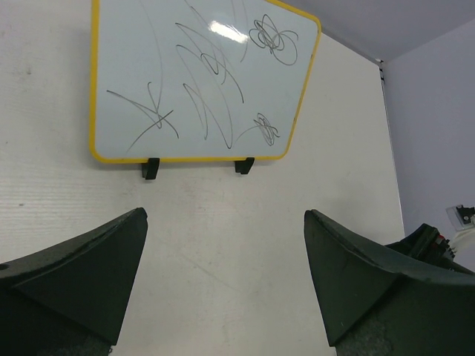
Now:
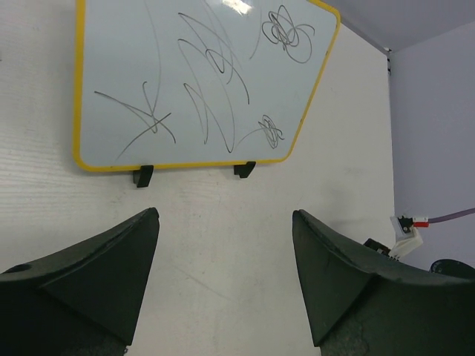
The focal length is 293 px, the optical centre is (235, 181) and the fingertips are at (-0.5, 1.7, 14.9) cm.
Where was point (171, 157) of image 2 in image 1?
[176, 151]
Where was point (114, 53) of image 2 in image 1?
[122, 57]
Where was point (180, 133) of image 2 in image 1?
[182, 129]
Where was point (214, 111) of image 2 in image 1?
[211, 109]
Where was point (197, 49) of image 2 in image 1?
[193, 53]
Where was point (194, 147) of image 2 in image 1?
[195, 142]
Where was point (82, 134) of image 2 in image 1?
[96, 128]
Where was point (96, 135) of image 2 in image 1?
[109, 129]
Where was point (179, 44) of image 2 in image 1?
[177, 49]
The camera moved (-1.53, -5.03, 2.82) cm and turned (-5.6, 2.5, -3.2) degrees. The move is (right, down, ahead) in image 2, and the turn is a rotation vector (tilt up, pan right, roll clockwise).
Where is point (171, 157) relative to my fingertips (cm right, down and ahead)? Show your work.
Match in image 1: (176, 151)
Lens distortion: small
Without the rotation = (176, 151) rotated by (5.6, -2.5, 3.2) degrees = (164, 118)
Disparity in y = 118 − 157 = -39 px
Pixels from centre = 118 − 181 = -63 px
Depth = (focal length × move down − pixels from centre × move ahead) ÷ disparity = (293 × (-5.03) − (-63) × 2.82) ÷ (-39) = (-1473.79 − (-177.66)) ÷ (-39) = -1296.13 ÷ (-39) = 33.2 cm
Right of the camera = (x − centre x) × depth ÷ focal length = (171 − 235) × 33.2 ÷ 293 = -7.3 cm
Down from the camera = (y − centre y) × depth ÷ focal length = (157 − 181) × 33.2 ÷ 293 = -2.7 cm
Offset = (right, down, depth) − fingertips = (-7.3, -2.7, 33.2) − (-0.5, 1.7, 14.9) = (-6.8, -4.4, 18.3) cm
Between the fingers? no
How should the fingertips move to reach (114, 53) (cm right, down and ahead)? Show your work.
Match in image 1: (122, 57)
Lens distortion: small
Without the rotation = (122, 57) rotated by (5.6, -2.5, 3.2) degrees = (109, 12)
Disparity in y = 12 − 53 = -41 px
Pixels from centre = 12 − 181 = -169 px
Depth = (focal length × move down − pixels from centre × move ahead) ÷ disparity = (293 × (-5.03) − (-169) × 2.82) ÷ (-41) = (-1473.79 − (-476.58)) ÷ (-41) = -997.21 ÷ (-41) = 24.3 cm
Right of the camera ≈ -10.2 cm
Down from the camera ≈ -10.7 cm
Offset = (right, down, depth) − fingertips = (-10.2, -10.7, 24.3) − (-0.5, 1.7, 14.9) = (-9.7, -12.4, 9.4) cm
Between the fingers? no
